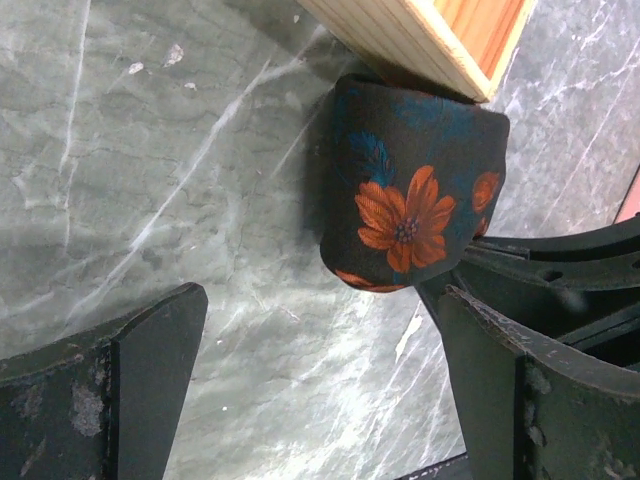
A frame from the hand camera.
If I'm looking through this camera, how far away is the spot at <571, 247>? Answer in a sentence. Answer: The estimated depth of the spot at <571, 247> from the camera is 19.0 cm.
If I'm looking through this camera, how far away is the spot at <516, 375>? Answer in a sentence. Answer: The estimated depth of the spot at <516, 375> from the camera is 8.3 cm.
If I'm looking through this camera, how far away is the spot at <581, 99>? Answer in a sentence. Answer: The estimated depth of the spot at <581, 99> from the camera is 34.9 cm.
